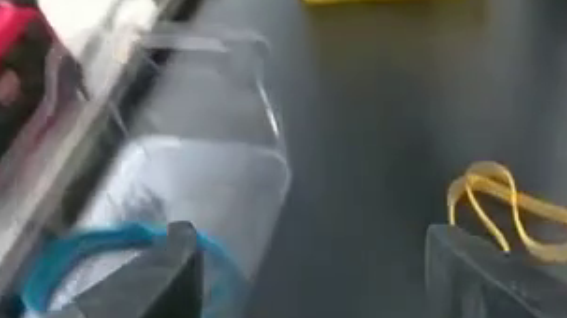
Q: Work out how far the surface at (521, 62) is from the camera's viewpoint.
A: 46 centimeters
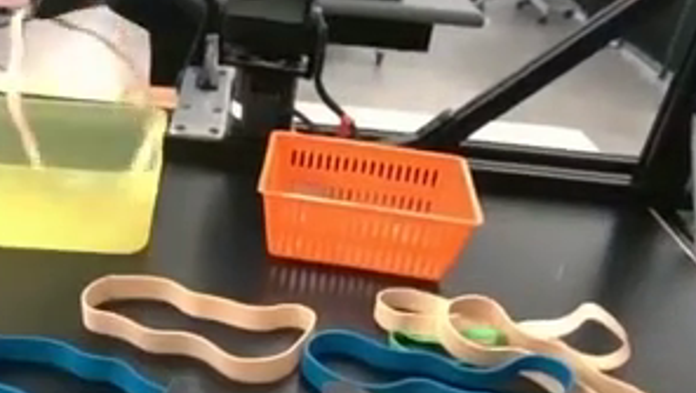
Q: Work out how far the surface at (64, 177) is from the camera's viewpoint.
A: 49 centimeters
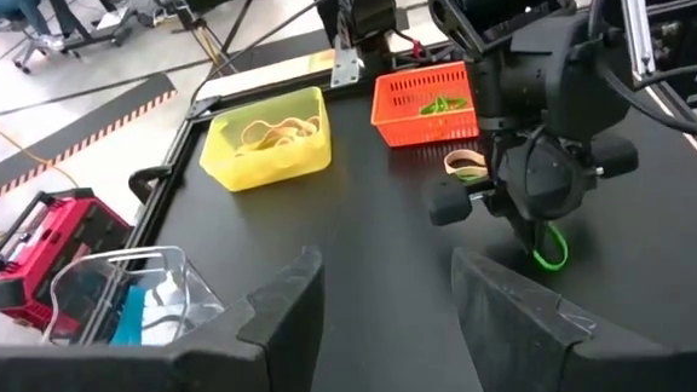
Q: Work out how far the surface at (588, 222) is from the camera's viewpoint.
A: 41 centimeters
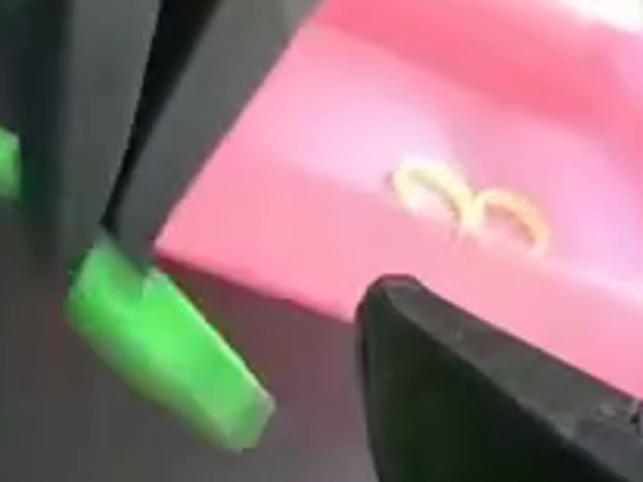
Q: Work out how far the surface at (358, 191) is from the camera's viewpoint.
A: 33 centimeters
